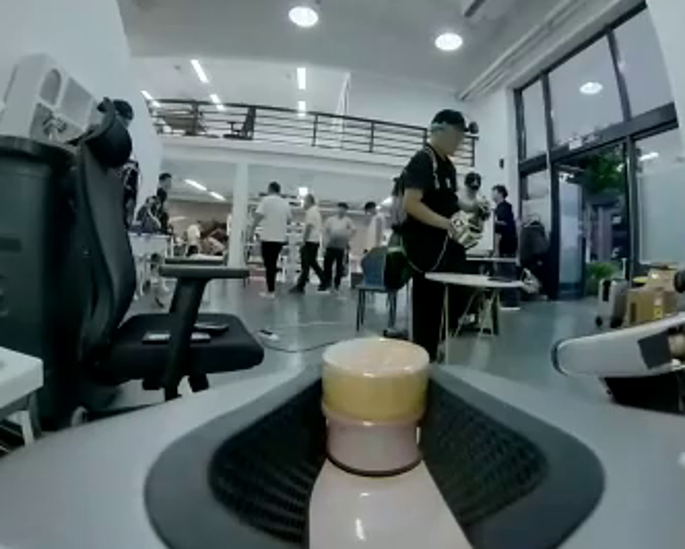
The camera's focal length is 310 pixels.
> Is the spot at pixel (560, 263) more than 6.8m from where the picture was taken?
no
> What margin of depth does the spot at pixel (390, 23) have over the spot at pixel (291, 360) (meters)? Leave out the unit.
2.44
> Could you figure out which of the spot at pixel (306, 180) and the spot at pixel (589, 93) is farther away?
spot at pixel (306, 180)
